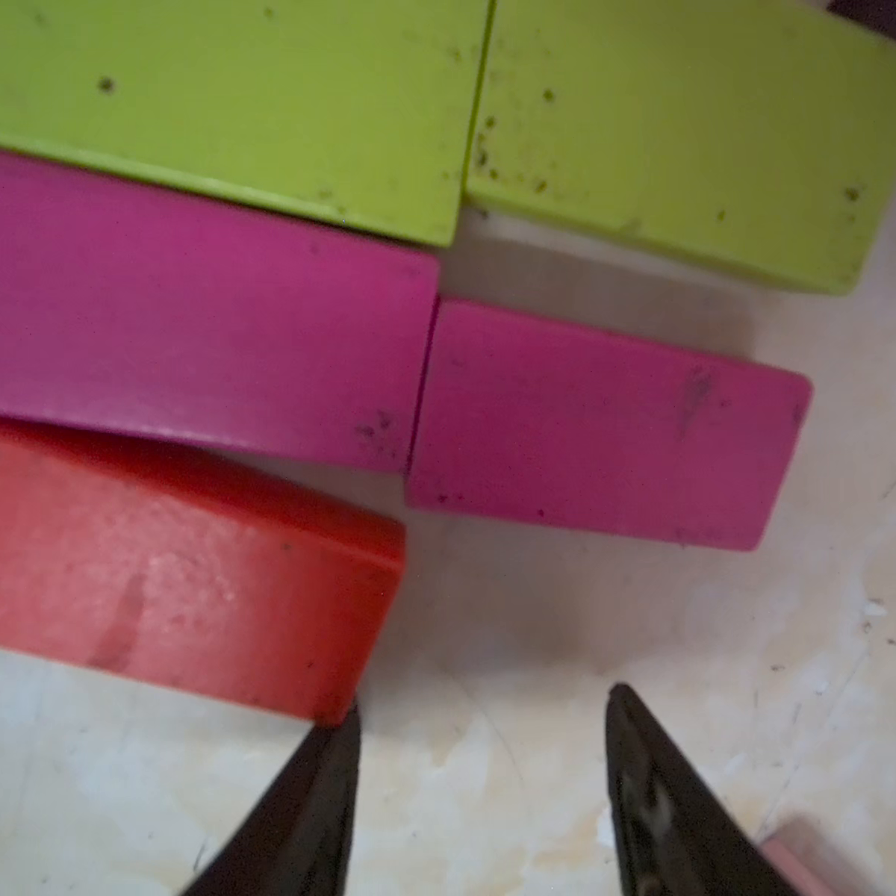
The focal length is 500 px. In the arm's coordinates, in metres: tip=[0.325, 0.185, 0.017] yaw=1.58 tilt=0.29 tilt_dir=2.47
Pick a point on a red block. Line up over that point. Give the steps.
Red block: pixel (150, 558)
Going straight down, the gripper lands at: (467, 695)
Offset right in the image: about -0.048 m
Offset up in the image: about 0.040 m
Image right, in the arm's axes = (cos(yaw), sin(yaw)) = (cos(1.58), sin(1.58)) = (-0.009, 1.000)
Image up, in the arm's axes = (-sin(yaw), cos(yaw)) = (-1.000, -0.009)
Move = offset right * image right + offset up * image up = -0.048 * (-0.009, 1.000) + 0.040 * (-1.000, -0.009) = (-0.040, -0.048) m
Goal = tip + move = (0.325, 0.185) + (-0.040, -0.048) = (0.285, 0.137) m
Distance to move = sqrt((-0.040)^2 + (-0.048)^2) = 0.062 m
Lined up before the move (within 0.02 m)? 0.062 >= 0.02, so no
